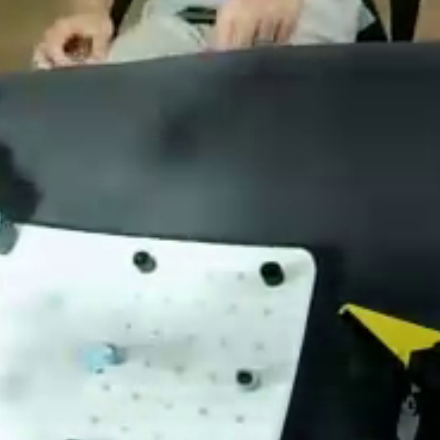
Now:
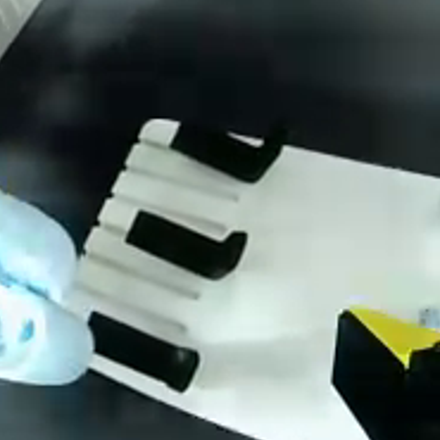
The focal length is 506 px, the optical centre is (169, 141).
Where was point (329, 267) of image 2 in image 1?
[48, 317]
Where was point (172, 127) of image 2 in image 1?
out of view
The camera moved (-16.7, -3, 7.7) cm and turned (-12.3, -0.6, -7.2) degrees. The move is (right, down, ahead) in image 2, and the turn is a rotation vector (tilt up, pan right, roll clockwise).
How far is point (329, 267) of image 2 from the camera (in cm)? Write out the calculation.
Match in image 1: (48, 317)
Lens distortion: too large to triangulate
Depth by eye ~ 24.7 cm
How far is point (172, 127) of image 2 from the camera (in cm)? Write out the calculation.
Match in image 1: out of view, so can't triangulate
Depth by eye ~ 32.3 cm
